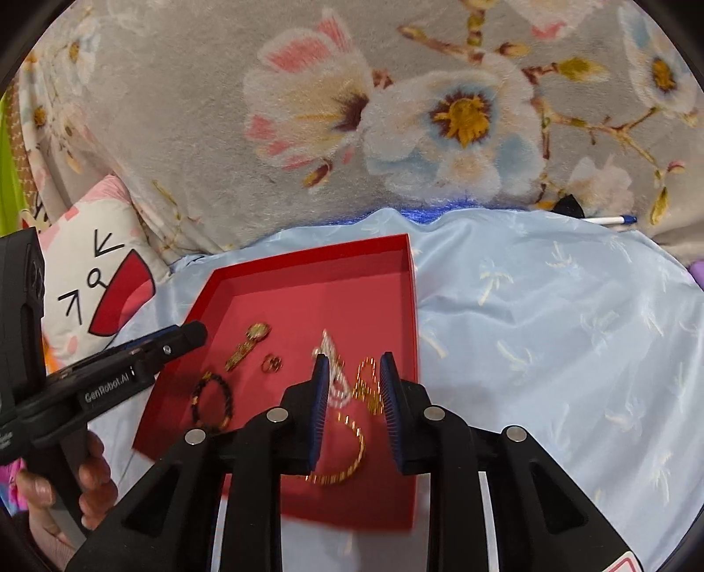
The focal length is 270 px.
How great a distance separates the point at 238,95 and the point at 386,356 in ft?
1.08

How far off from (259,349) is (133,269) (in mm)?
368

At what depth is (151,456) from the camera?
0.553 feet

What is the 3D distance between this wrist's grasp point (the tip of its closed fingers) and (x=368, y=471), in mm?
92

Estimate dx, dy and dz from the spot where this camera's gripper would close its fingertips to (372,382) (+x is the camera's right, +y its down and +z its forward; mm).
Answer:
(14, 33, 81)

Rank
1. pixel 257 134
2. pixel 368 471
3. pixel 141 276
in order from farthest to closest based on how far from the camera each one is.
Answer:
pixel 141 276
pixel 257 134
pixel 368 471

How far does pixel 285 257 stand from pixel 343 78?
209 millimetres

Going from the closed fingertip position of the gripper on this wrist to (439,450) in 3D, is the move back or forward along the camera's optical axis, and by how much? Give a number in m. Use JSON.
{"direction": "back", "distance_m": 0.067}

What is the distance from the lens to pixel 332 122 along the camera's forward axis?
267 mm

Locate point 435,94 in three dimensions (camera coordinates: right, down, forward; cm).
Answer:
(8.4, -20.8, 21.6)

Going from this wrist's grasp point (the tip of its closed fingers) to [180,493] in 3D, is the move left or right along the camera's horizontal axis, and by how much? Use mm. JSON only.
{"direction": "left", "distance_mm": 43}

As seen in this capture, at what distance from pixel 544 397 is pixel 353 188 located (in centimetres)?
32.1

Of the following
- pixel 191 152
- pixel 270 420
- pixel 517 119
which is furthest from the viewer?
pixel 191 152

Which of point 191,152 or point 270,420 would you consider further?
point 191,152

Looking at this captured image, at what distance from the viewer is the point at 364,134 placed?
0.905ft

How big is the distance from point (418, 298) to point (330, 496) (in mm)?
191

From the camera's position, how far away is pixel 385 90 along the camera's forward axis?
22.5 centimetres

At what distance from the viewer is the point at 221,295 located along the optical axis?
1.044 feet

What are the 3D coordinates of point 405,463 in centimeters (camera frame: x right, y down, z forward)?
(1.4, 4.6, 6.4)

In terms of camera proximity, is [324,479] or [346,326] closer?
[324,479]

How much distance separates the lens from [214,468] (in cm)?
5.9

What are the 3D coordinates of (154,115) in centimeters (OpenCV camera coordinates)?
(-29.4, -26.5, 25.2)

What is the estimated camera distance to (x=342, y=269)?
291 millimetres

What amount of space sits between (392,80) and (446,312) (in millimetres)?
243

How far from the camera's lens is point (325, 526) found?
0.14 meters

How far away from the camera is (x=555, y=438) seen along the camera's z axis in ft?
0.45

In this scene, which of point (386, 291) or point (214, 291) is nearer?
point (386, 291)
